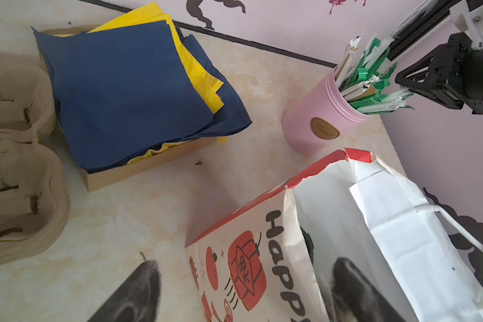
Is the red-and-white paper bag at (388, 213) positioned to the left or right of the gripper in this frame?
right

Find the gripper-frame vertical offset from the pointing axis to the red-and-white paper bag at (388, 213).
7.4 cm down.

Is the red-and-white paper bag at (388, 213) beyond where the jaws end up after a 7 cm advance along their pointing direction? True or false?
True.

